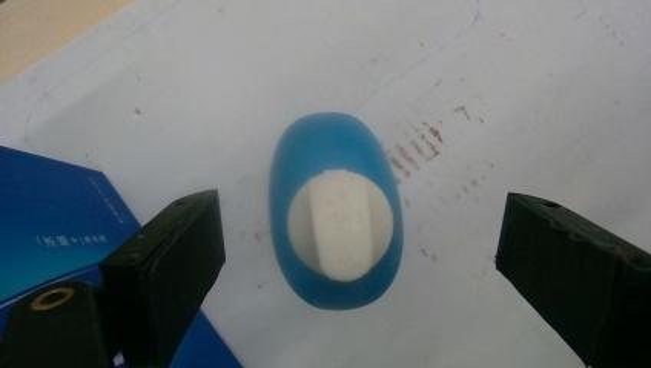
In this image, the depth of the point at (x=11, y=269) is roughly 15.0 centimetres.
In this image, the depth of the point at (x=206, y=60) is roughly 30.2 centimetres.
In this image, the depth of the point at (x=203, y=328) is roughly 26.6 centimetres.
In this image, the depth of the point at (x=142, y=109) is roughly 29.8 centimetres.
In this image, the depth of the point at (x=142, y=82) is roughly 30.0 centimetres.
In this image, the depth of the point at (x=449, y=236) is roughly 28.9 centimetres.
